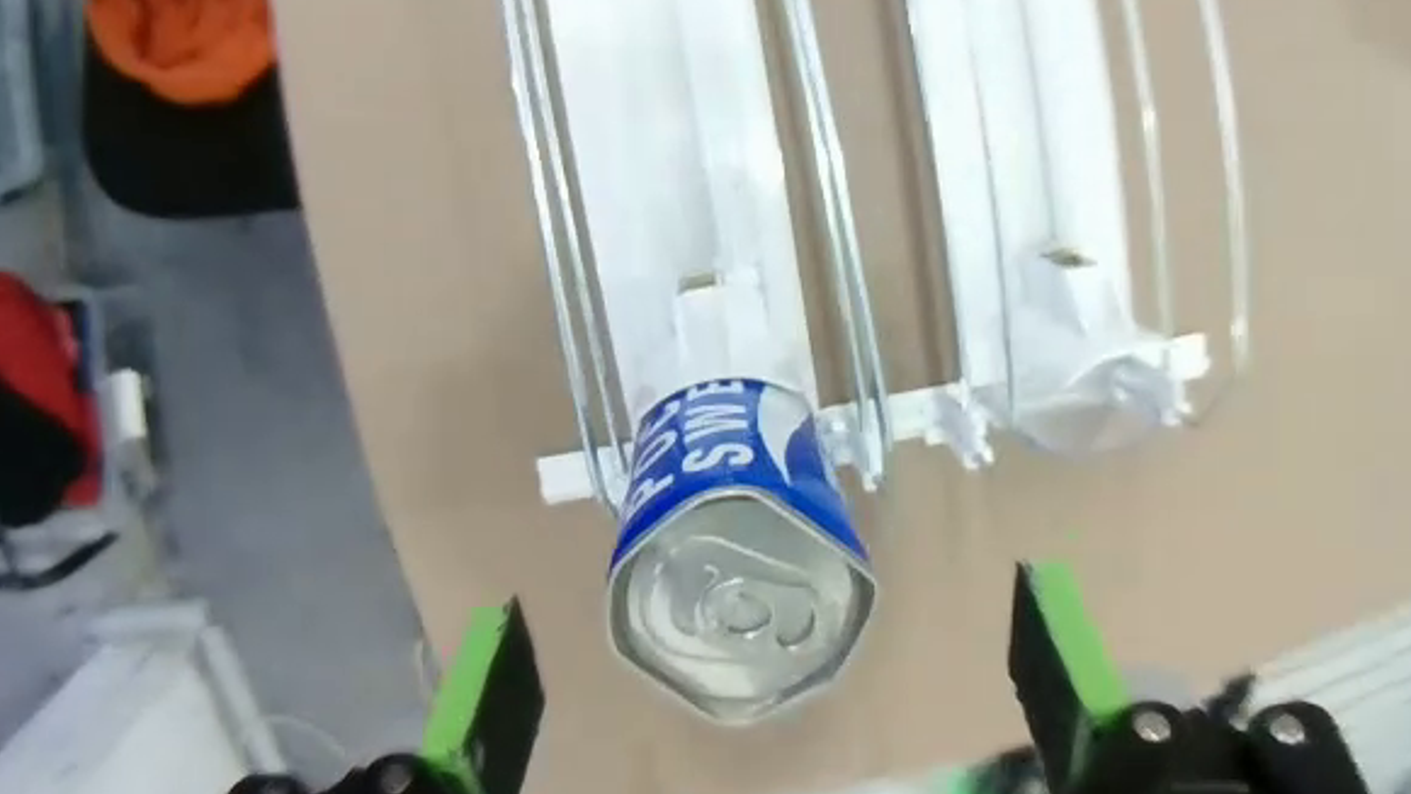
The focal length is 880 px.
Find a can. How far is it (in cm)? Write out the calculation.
Pixel: (741, 581)
Endpoints: (615, 551), (865, 551)
Size in the image = 865 - 615 = 250 px
Actual size ≈ 4.8 cm
Depth = focal length × actual size / size in the image = 880 × 4.8 / 250 = 16.9 cm
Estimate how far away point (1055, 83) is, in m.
0.28
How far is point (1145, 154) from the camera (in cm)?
29.0
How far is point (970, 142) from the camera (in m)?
0.28
